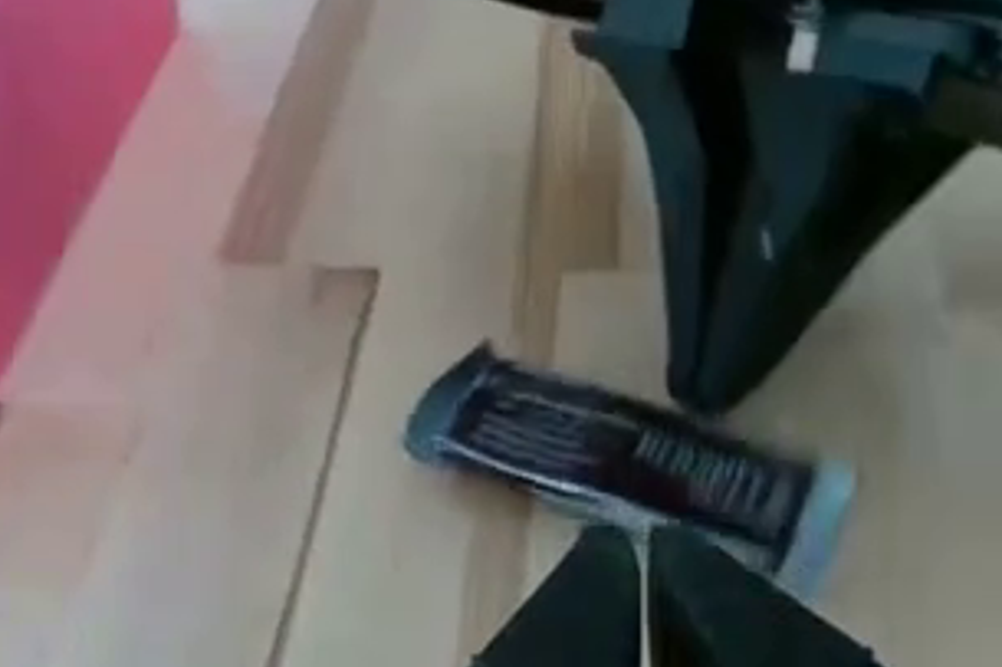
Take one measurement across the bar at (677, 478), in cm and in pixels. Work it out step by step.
Physical size ≈ 8.7 cm
Edge pixels: (429, 389), (840, 538)
Apparent size = √((840 − 429)² + (538 − 389)²) = 437 px
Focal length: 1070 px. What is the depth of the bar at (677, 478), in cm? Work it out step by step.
Depth = focal length × physical size / apparent size = 1070 × 8.7 / 437 = 21.3 cm
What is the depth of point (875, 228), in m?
0.206
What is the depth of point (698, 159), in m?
0.206
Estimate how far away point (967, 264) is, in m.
0.246
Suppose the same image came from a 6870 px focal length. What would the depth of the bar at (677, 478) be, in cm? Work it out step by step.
Depth = focal length × physical size / apparent size = 6870 × 8.7 / 437 = 136.8 cm
